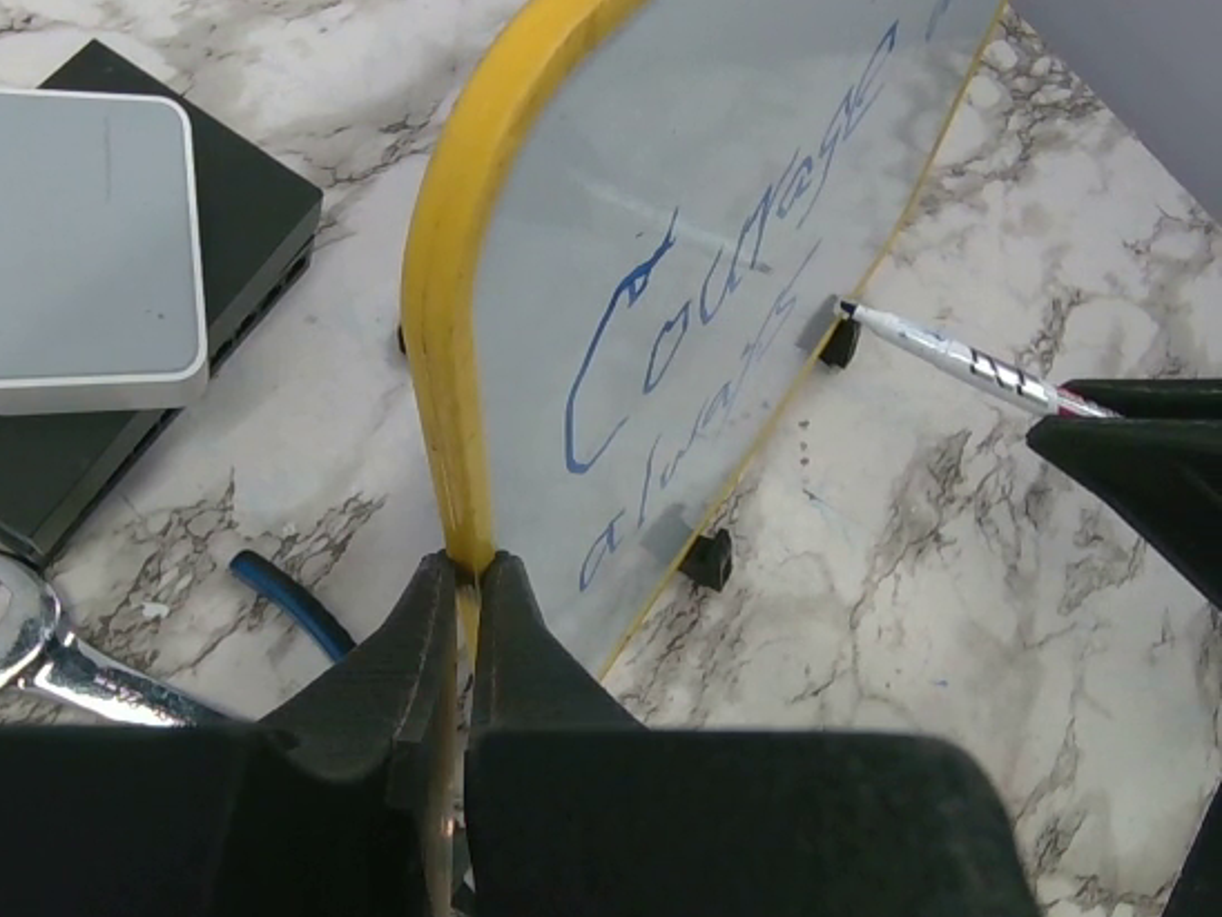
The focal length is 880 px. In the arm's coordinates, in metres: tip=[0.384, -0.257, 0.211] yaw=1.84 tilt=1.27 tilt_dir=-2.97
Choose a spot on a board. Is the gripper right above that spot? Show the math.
Board: pixel (683, 155)
Where the gripper would land: (476, 576)
Gap right in the picture ≈ 0.017 m
Gap up in the picture ≈ 0.050 m
Picture right, in the arm's axes = (cos(yaw), sin(yaw)) = (cos(1.84), sin(1.84)) = (-0.266, 0.964)
Picture up, in the arm's axes = (-sin(yaw), cos(yaw)) = (-0.964, -0.266)
Move = gap right × picture right + gap up × picture up = 0.017 × (-0.266, 0.964) + 0.050 × (-0.964, -0.266) = (-0.053, 0.003) m
Target = tip + move = (0.384, -0.257) + (-0.053, 0.003) = (0.331, -0.254) m
Length of the move = √((-0.053)² + 0.003²) = 0.053 m
Lined up (within 0.02 m)? 0.053 ≥ 0.02, so no
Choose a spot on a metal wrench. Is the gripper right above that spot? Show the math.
Metal wrench: pixel (34, 654)
Where the gripper would land: (476, 576)
Gap right in the picture ≈ -0.106 m
Gap up in the picture ≈ 0.011 m (as if seen from straight overhead; perspective puts the point's pixel below the landing spot)
Picture right, in the arm's axes = (cos(yaw), sin(yaw)) = (cos(1.84), sin(1.84)) = (-0.266, 0.964)
Picture up, in the arm's axes = (-sin(yaw), cos(yaw)) = (-0.964, -0.266)
Move = gap right × picture right + gap up × picture up = -0.106 × (-0.266, 0.964) + 0.011 × (-0.964, -0.266) = (0.018, -0.105) m
Target = tip + move = (0.384, -0.257) + (0.018, -0.105) = (0.402, -0.362) m
Length of the move = √(0.018² + (-0.105)²) = 0.107 m
Lined up (within 0.02 m)? 0.107 ≥ 0.02, so no
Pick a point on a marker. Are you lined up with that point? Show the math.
Marker: pixel (951, 355)
Where the gripper would land: (476, 576)
Gap right in the picture ≈ 0.158 m
Gap up in the picture ≈ 0.090 m
Picture right, in the arm's axes = (cos(yaw), sin(yaw)) = (cos(1.84), sin(1.84)) = (-0.266, 0.964)
Picture up, in the arm's axes = (-sin(yaw), cos(yaw)) = (-0.964, -0.266)
Move = gap right × picture right + gap up × picture up = 0.158 × (-0.266, 0.964) + 0.090 × (-0.964, -0.266) = (-0.129, 0.128) m
Target = tip + move = (0.384, -0.257) + (-0.129, 0.128) = (0.255, -0.129) m
Length of the move = √((-0.129)² + 0.128²) = 0.182 m
Lined up (within 0.02 m)? 0.182 ≥ 0.02, so no
